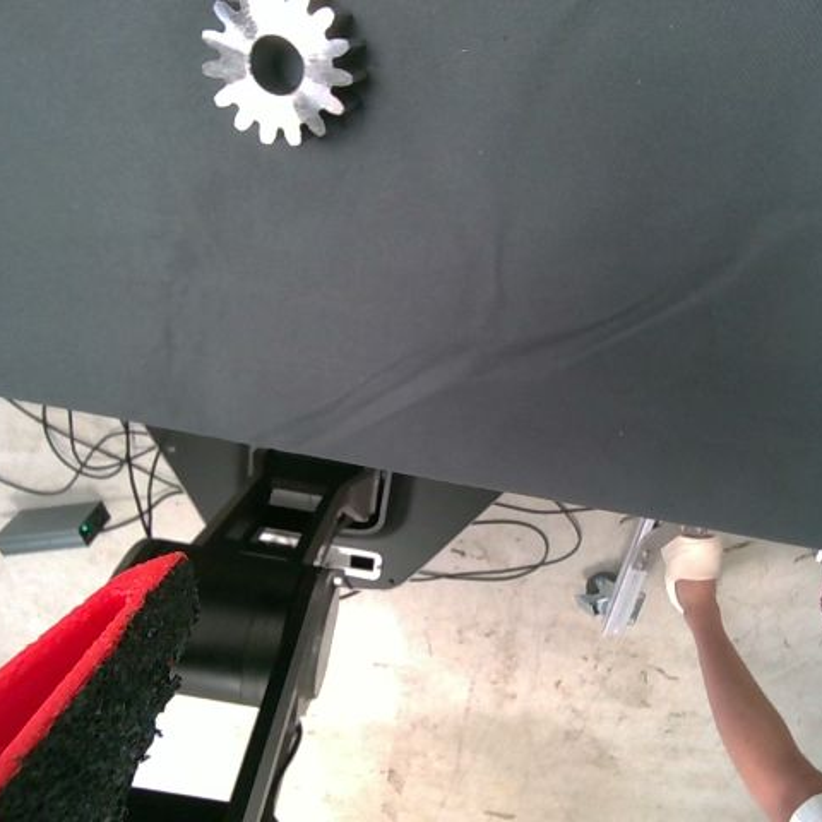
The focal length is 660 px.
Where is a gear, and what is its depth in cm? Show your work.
Position in the image: (279, 72)
Edges: (204, 72), (350, 72)
Span in pixels = 350 - 204 = 146 px
Real span ≈ 4.1 cm
Distance from the camera = focal length · real span / span in pixels = 660 · 4.1 / 146 = 18.5 cm
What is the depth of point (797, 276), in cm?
22.5
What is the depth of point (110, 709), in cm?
7.5
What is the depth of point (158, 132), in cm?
21.2
